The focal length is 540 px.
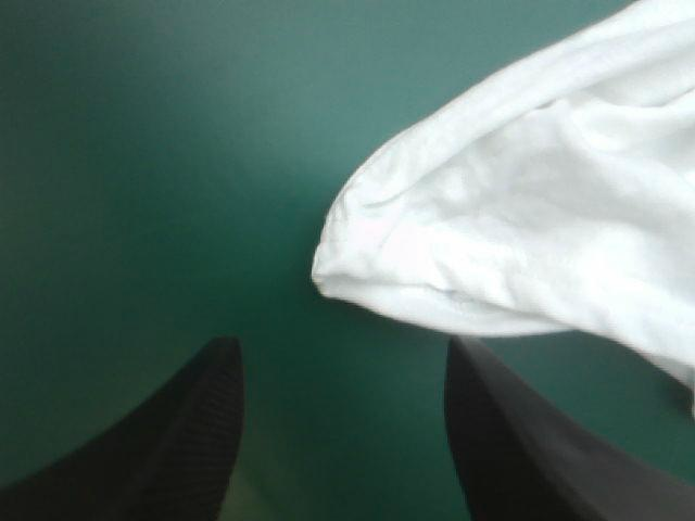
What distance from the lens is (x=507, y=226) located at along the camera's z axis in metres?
0.18

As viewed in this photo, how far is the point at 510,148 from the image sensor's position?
0.558 ft

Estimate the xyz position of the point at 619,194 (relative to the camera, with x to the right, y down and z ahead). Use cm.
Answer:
(8.6, -1.2, 16.9)

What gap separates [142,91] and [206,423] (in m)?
0.13

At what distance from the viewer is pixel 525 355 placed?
18.9cm

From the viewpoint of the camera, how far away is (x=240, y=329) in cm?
18.8

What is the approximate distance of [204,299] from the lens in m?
0.19

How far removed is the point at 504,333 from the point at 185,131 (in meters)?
0.13

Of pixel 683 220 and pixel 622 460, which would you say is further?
pixel 683 220

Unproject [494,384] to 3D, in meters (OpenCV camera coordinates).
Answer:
(0.026, 0.026, 0.093)

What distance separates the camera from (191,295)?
188 millimetres

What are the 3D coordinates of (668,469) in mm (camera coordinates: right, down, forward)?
(115, 83, 191)

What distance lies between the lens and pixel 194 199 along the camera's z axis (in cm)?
18.6

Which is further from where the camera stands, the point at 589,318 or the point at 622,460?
the point at 589,318

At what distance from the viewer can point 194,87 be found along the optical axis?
185 millimetres

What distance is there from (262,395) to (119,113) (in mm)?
109

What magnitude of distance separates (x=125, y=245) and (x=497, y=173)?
0.13 meters

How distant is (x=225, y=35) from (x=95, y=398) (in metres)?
0.13

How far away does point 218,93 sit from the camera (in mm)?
185

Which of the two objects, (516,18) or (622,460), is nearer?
(622,460)

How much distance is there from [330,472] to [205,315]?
71 millimetres
